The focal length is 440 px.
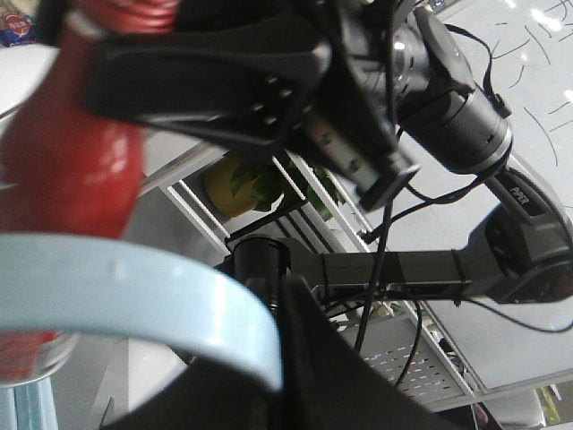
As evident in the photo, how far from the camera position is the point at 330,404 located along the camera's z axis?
0.064 meters

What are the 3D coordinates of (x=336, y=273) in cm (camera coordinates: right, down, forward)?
(6.1, 8.6, 48.5)

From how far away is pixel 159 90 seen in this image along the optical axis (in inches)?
5.66

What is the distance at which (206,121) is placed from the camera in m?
0.166

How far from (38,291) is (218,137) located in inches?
4.55

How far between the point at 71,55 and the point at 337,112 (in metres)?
0.100

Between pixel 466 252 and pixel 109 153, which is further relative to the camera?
pixel 466 252

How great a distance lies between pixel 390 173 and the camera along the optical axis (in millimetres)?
167

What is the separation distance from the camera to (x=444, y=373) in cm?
141.0

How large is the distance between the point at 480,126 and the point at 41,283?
1.066 feet

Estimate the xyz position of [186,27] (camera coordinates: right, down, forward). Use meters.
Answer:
(-0.037, -0.067, 0.177)

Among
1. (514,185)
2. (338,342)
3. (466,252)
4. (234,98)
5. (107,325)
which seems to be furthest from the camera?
(466,252)

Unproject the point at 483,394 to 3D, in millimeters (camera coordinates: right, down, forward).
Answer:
(634, 626, 1397)

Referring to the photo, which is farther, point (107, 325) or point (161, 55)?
point (161, 55)

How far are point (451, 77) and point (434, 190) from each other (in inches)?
33.39

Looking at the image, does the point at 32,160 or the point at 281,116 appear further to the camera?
the point at 281,116

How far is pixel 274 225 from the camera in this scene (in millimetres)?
1234

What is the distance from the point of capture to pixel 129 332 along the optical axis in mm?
64

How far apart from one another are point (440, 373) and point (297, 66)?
58.38 inches

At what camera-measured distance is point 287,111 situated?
17.7 cm

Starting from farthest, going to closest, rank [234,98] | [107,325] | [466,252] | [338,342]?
[466,252] > [234,98] > [338,342] > [107,325]

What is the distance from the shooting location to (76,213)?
13.0cm

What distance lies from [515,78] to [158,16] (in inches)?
37.94
